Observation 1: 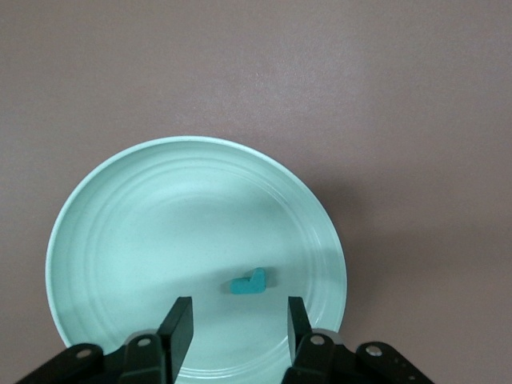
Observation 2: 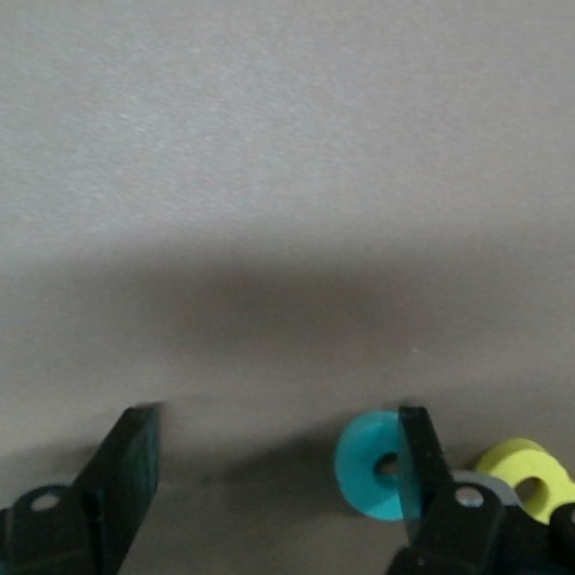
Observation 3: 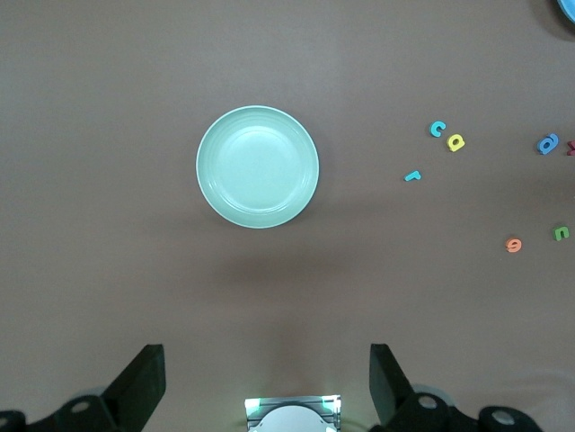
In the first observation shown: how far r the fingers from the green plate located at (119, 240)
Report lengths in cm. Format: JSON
{"estimate_cm": 11.0}
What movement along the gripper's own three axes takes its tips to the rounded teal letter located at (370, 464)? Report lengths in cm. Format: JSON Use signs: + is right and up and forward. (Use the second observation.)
{"right_cm": 2.4, "up_cm": -0.3, "forward_cm": -0.9}
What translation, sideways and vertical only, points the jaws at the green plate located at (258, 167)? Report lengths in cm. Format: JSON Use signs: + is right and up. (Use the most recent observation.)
{"right_cm": -4.4, "up_cm": 11.2}
